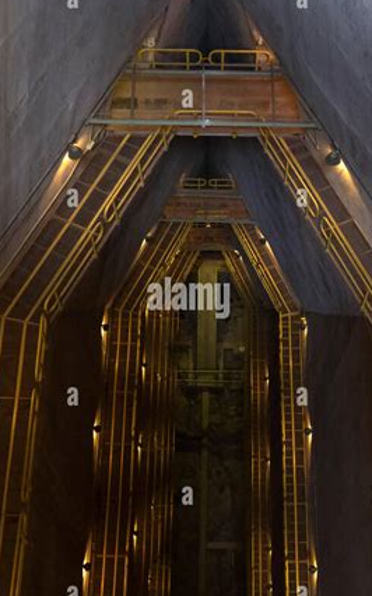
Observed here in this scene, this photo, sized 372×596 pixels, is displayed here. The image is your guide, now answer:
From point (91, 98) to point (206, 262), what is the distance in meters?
18.0

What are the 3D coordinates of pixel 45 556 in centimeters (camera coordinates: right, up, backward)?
(-249, -458, -1501)

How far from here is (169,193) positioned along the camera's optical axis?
20482mm

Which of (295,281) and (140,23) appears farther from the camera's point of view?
(295,281)

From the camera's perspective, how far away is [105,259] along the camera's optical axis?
1823 centimetres

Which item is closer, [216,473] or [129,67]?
[129,67]

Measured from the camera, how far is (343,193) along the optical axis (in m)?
14.2

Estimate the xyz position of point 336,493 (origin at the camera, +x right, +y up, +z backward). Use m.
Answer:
(3.06, -3.97, -17.23)

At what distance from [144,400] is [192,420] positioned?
510cm

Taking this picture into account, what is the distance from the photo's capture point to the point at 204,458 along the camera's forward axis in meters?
30.0

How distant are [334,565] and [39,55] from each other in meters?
11.4

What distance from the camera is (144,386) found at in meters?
26.4

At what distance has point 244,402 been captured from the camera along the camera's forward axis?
30769 mm

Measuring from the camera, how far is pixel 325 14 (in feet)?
36.9

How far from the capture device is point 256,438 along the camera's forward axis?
28.0m

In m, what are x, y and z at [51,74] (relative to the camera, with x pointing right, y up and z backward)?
(-1.76, 2.91, -11.31)

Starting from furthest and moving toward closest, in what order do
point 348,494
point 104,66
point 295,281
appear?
1. point 295,281
2. point 348,494
3. point 104,66

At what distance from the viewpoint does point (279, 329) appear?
26.2m

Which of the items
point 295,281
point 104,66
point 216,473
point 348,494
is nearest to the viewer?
point 104,66

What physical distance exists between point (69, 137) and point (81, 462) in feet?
26.4

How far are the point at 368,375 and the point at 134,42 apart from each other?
276 inches

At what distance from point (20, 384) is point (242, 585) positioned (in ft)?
55.3

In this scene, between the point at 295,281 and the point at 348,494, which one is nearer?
the point at 348,494
